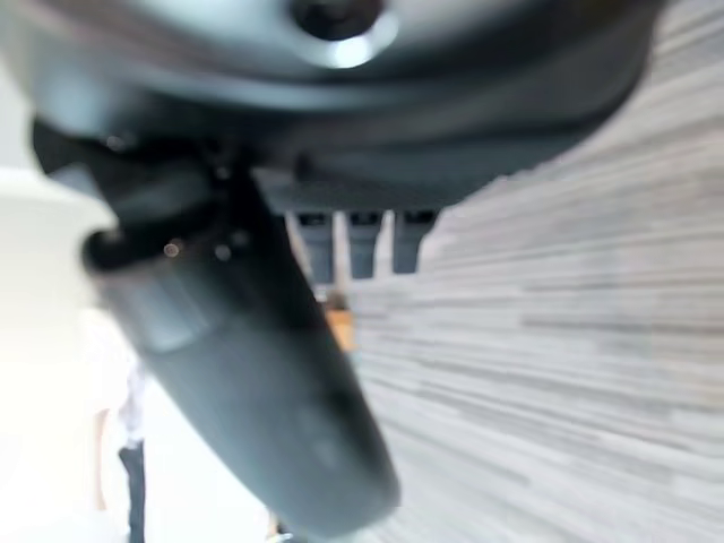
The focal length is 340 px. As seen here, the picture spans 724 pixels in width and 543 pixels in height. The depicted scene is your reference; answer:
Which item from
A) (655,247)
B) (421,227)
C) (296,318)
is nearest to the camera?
(296,318)

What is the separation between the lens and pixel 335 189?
0.069 m

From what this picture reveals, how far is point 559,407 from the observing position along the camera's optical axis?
743 millimetres

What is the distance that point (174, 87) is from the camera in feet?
0.148

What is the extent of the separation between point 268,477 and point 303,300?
39mm

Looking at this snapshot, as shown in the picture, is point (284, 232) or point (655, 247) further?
point (655, 247)

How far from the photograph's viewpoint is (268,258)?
0.061 meters

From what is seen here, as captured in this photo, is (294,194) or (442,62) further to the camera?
(294,194)

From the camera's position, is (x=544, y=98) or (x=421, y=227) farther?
(x=421, y=227)

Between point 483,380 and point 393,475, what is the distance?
87.6cm

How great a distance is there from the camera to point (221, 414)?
0.212 feet

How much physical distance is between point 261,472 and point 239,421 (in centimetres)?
1.5

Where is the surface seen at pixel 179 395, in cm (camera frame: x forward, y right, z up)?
(6.3, -3.4, -2.1)

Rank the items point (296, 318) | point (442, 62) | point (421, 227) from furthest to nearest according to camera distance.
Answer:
1. point (421, 227)
2. point (296, 318)
3. point (442, 62)

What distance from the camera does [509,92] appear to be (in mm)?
46

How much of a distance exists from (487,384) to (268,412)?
0.915 m

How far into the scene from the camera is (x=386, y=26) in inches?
1.62

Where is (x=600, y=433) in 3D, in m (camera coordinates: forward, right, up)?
(0.684, 0.482, -0.303)

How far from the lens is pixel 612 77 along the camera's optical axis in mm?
48

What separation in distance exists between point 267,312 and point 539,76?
0.054m

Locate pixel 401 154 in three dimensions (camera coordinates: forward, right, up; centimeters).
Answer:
(5.7, 0.7, 2.1)

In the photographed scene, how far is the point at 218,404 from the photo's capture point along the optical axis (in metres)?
0.064

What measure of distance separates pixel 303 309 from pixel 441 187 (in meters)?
0.037
